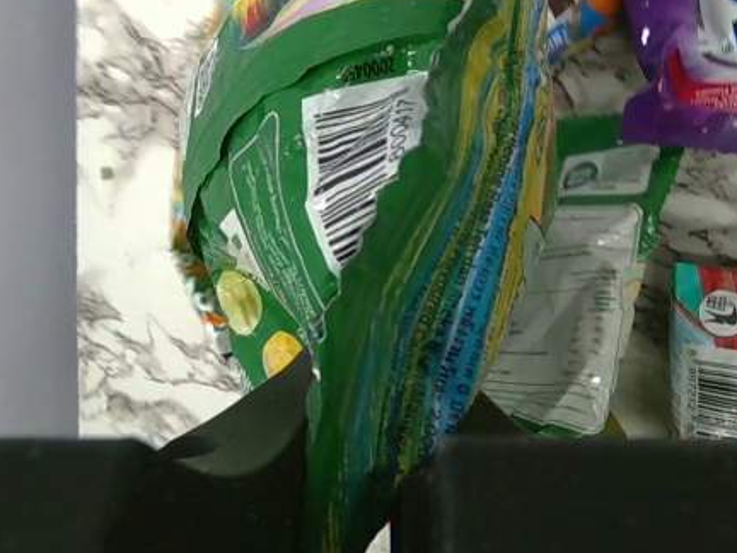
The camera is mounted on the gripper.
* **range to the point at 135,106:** 33 centimeters.
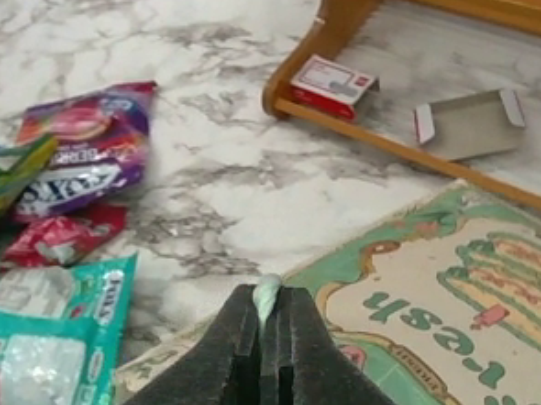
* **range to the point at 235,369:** 10 centimeters.
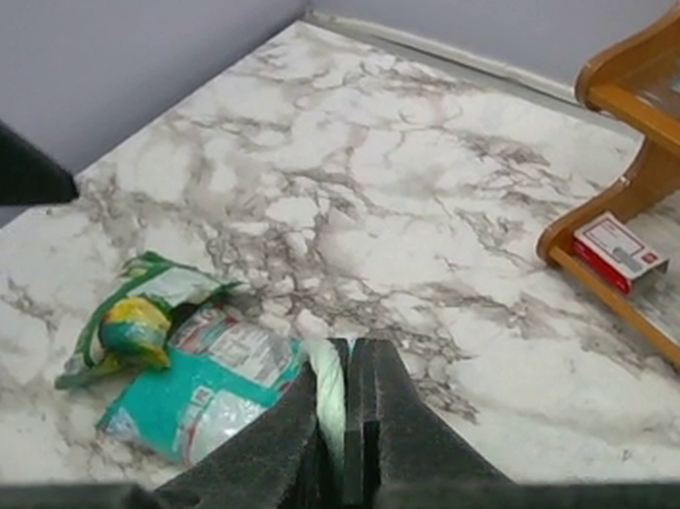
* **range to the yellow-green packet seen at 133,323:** 57 centimeters.
